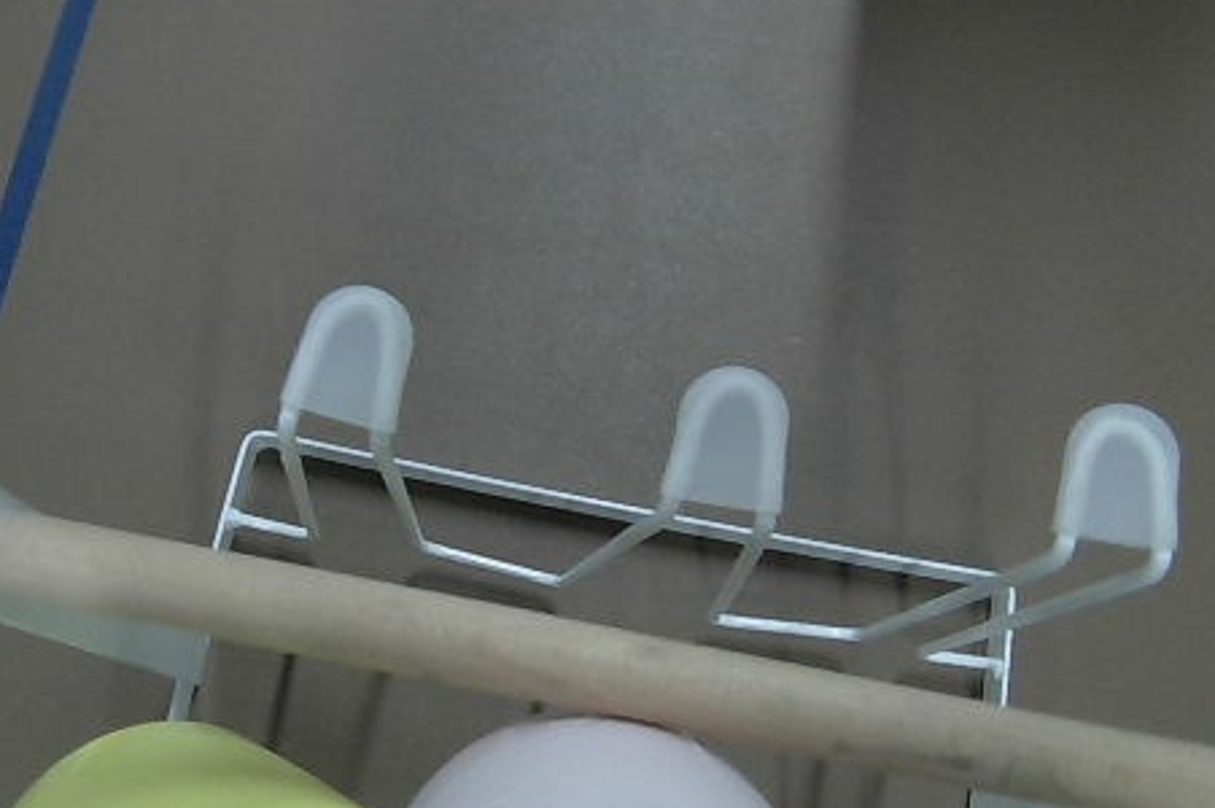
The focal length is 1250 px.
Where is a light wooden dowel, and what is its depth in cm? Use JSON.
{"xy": [254, 601], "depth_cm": 18.9}
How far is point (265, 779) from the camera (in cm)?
22.0
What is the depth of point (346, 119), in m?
0.401
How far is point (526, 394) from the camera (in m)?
0.381
